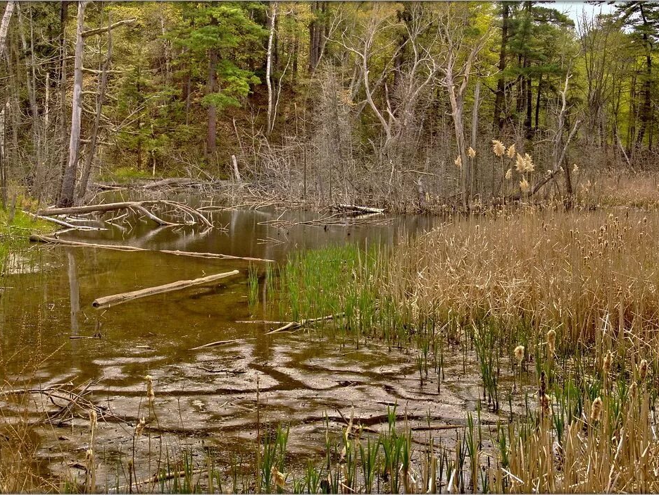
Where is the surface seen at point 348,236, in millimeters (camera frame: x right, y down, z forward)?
(328, -186, 12857)

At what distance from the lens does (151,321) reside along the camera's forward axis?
705 centimetres

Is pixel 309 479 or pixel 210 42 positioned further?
pixel 210 42

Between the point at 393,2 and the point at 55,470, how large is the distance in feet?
93.9

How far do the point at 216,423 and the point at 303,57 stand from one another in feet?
119

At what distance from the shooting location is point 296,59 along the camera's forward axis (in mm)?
39386

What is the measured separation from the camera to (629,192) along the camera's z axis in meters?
18.9

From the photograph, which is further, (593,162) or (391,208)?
(593,162)

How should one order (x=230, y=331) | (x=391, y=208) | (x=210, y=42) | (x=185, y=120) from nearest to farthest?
1. (x=230, y=331)
2. (x=391, y=208)
3. (x=210, y=42)
4. (x=185, y=120)

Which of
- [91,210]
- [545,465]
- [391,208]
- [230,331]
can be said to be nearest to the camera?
[545,465]

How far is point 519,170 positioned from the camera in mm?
11329

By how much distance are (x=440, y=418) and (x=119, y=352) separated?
9.04 feet

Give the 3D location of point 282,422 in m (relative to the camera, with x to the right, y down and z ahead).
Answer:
(-0.27, 0.99, 4.30)

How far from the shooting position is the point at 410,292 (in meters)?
7.51

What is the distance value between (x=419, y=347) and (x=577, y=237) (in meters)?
2.27

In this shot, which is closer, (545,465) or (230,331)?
(545,465)

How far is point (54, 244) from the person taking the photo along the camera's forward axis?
12400mm

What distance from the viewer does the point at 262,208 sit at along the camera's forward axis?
22.4 meters

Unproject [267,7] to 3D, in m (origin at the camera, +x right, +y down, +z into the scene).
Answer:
(-2.85, -11.08, 34.84)

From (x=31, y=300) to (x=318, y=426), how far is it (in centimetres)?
479

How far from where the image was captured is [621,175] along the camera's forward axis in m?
22.4

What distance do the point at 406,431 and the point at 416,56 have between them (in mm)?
20624

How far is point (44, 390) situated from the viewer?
13.2ft
